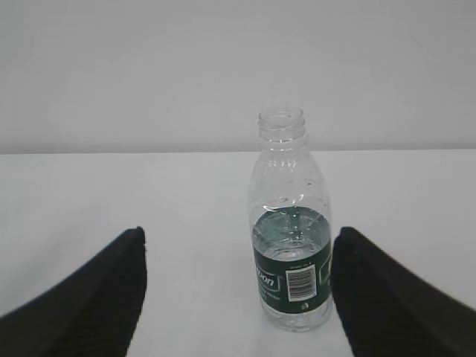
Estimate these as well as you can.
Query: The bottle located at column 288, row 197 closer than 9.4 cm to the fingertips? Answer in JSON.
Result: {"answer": false}
